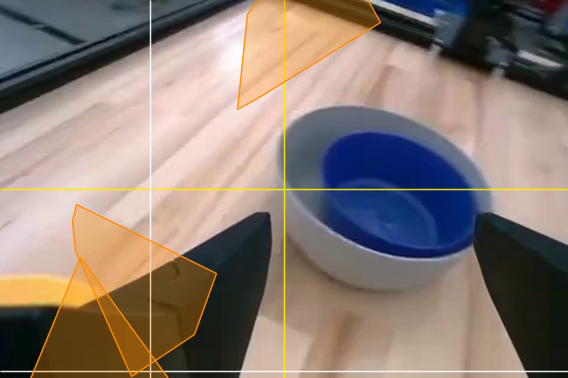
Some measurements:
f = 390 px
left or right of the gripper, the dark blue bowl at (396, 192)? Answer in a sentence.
To reach the dark blue bowl at (396, 192), the hand has to go right.

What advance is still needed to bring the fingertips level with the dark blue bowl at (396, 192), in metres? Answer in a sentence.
Counting only the direction the gripper points, the dark blue bowl at (396, 192) is ahead of the jaw tips by 0.216 meters.

